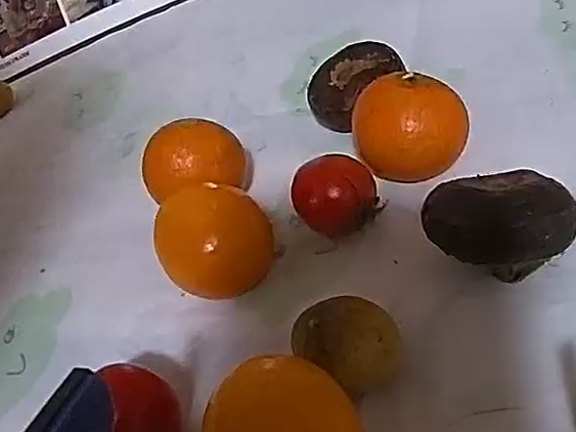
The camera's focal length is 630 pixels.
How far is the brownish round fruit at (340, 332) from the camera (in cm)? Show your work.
Physical size ~ 2.8 cm
Opposite edges: (308, 307), (395, 374)
Apparent size = sqrt((395 - 308)**2 + (374 - 307)**2) = 110 px
Depth = focal length * physical size / apparent size = 630 * 2.8 / 110 = 16.0 cm
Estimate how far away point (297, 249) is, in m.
0.208
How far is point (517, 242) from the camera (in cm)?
15.6
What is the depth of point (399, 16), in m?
0.315
